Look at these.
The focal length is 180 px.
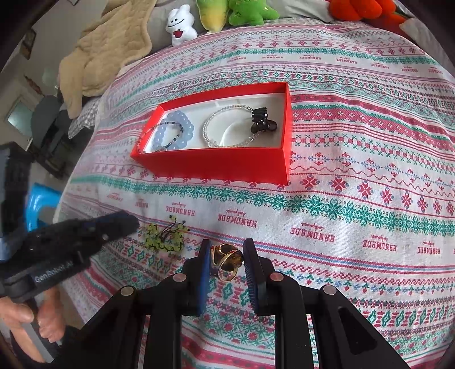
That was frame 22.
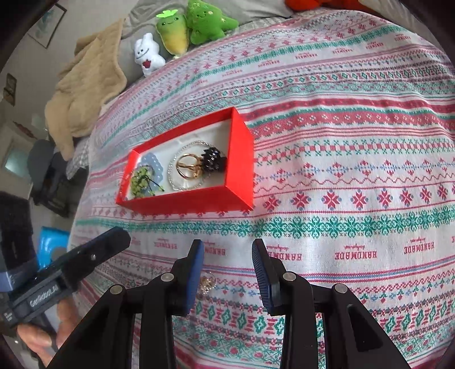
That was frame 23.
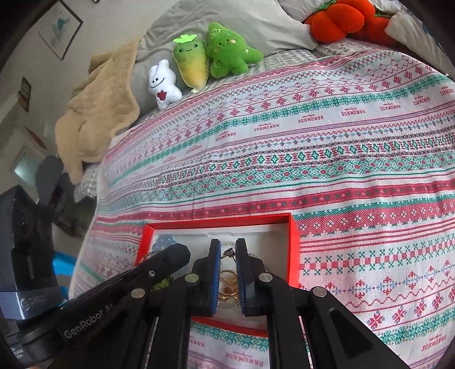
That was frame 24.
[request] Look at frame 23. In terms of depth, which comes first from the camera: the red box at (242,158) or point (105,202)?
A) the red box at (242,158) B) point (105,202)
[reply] A
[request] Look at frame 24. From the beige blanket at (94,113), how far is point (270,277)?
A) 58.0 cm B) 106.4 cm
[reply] B
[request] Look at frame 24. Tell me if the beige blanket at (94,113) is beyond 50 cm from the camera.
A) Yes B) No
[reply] A
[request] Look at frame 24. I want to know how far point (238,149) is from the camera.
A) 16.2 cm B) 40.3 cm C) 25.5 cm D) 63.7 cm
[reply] C
